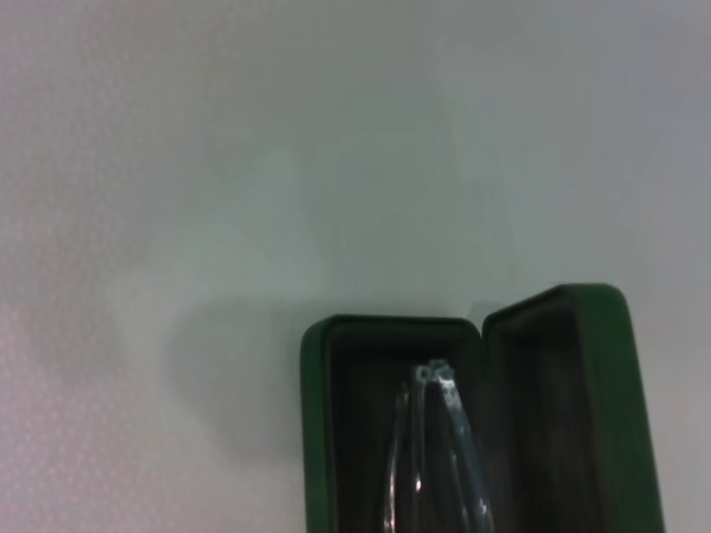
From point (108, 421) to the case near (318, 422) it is 60 millimeters.
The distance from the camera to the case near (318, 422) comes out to 207 millimeters.
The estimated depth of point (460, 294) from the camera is 259 millimeters.
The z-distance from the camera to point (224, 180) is 225 millimeters.
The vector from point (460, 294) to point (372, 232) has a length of 43 millimeters.
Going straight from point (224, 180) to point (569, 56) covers 193 millimeters.
